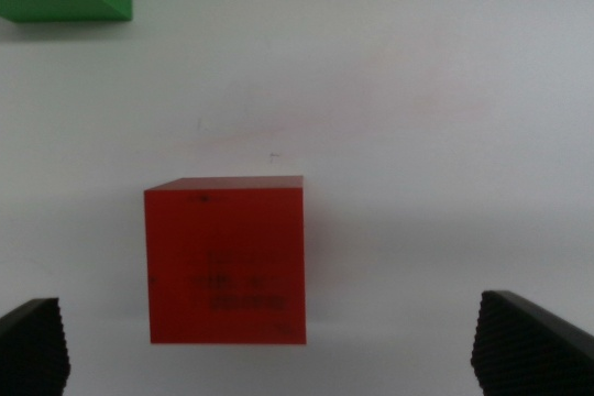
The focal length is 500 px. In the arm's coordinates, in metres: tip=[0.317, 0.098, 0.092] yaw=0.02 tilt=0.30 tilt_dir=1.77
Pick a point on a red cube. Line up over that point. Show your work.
Red cube: at (223, 220)
Spot straight below the gripper: (278, 307)
Error right in the picture ≈ -0.015 m
Error up in the picture ≈ 0.025 m
Picture right, in the arm's axes = (cos(yaw), sin(yaw)) = (cos(0.02), sin(0.02)) = (1.000, 0.020)
Picture up, in the arm's axes = (-sin(yaw), cos(yaw)) = (-0.020, 1.000)
Move = error right × picture right + error up × picture up = -0.015 × (1.000, 0.020) + 0.025 × (-0.020, 1.000) = (-0.015, 0.025) m
Goal = tip + move = (0.317, 0.098) + (-0.015, 0.025) = (0.302, 0.123) m
Distance to move = √((-0.015)² + 0.025²) = 0.029 m
Lined up before moving (within 0.02 m)? 0.029 ≥ 0.02, so no
